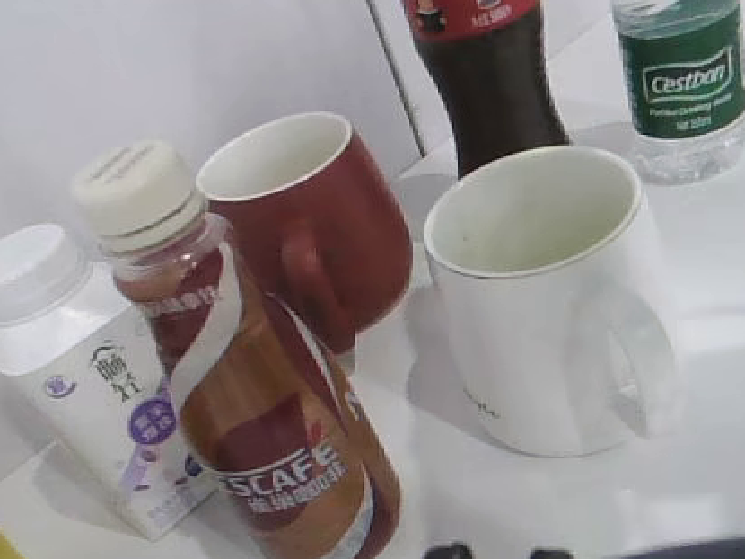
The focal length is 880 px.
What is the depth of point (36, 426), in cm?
43.0
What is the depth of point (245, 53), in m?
0.462
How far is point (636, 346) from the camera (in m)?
0.293
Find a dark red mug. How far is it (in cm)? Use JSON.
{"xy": [307, 218], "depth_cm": 39.5}
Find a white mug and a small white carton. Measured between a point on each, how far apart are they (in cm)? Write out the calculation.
White mug: at (541, 299), depth ≈ 29.1 cm
Small white carton: at (67, 360), depth ≈ 31.7 cm
Difference in the image plane ≈ 16.8 cm
Depth difference = 31.7 - 29.1 = 2.6 cm
Straight-line distance = √(difference in the image plane² + depth difference²) = √(16.8² + 2.6²) = 17.0 cm
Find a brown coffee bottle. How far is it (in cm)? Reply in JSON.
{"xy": [254, 426], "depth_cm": 27.7}
